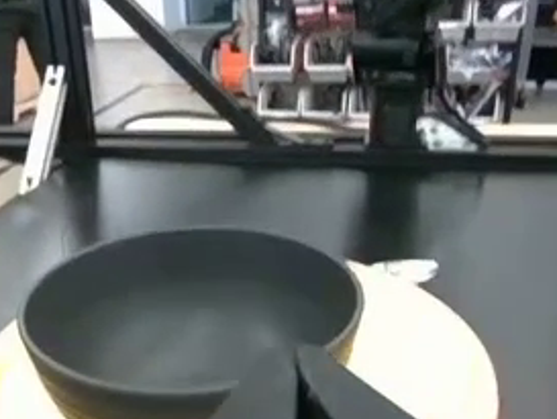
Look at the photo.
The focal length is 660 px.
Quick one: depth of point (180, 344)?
33.5 centimeters
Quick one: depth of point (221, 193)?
63.4 centimeters
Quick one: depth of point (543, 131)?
73.8 centimeters
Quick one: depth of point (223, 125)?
79.6 centimeters
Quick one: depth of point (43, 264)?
49.4 centimeters
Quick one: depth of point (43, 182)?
66.9 centimeters
